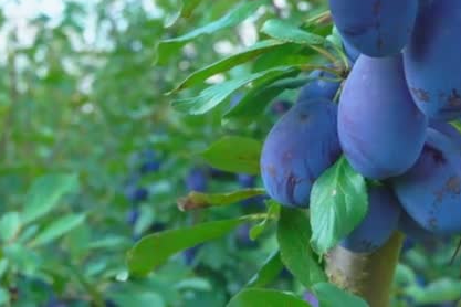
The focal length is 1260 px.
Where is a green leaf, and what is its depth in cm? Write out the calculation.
Location: (176, 243)
Opposite edges: (128, 262), (260, 214)
Apparent size = √((260 - 128)² + (262 - 214)²) = 140 px
True size ≈ 6.4 cm
Distance from the camera = focal length × true size / apparent size = 1260 × 6.4 / 140 = 57.6 cm
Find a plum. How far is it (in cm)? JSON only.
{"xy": [450, 54], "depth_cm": 47.2}
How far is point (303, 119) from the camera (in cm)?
51.2
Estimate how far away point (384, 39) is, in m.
0.459
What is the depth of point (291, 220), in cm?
54.4
